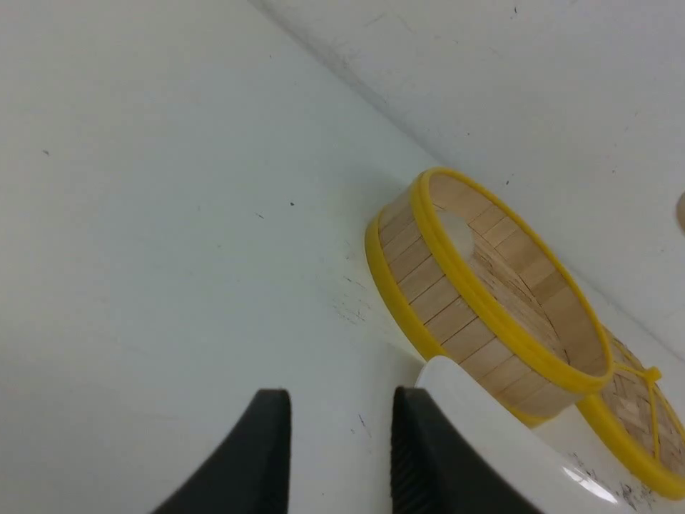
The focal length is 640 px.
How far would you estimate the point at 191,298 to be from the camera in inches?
12.45

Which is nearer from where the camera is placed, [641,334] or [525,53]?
[525,53]

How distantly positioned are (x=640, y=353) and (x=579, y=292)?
33.6 centimetres

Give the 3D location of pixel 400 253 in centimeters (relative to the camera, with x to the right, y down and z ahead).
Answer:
(4.2, -0.3, 46.2)

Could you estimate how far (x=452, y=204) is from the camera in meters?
0.604

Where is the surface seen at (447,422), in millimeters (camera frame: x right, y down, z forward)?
(16, 25, 99)

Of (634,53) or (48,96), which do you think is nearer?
(48,96)

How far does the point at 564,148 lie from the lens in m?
0.808

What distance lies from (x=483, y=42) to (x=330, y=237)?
0.385m

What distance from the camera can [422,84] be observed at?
761 mm

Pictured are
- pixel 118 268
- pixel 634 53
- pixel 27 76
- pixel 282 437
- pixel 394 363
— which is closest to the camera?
pixel 282 437

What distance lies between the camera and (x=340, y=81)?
2.431 ft

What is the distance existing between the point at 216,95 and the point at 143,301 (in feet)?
0.812

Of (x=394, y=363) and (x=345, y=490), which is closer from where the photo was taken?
(x=345, y=490)

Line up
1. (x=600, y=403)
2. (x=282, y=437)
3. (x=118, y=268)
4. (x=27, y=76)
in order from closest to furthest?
(x=282, y=437) → (x=118, y=268) → (x=27, y=76) → (x=600, y=403)

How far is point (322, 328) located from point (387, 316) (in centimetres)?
8.0

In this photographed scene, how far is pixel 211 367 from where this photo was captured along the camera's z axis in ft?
0.964

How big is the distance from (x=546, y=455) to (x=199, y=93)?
35.8 cm

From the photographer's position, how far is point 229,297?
1.109 ft

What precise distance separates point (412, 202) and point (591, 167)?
442 millimetres

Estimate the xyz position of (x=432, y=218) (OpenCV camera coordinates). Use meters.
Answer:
(0.063, -0.027, 0.455)

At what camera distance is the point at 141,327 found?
280 mm

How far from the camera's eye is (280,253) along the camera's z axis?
0.402 meters
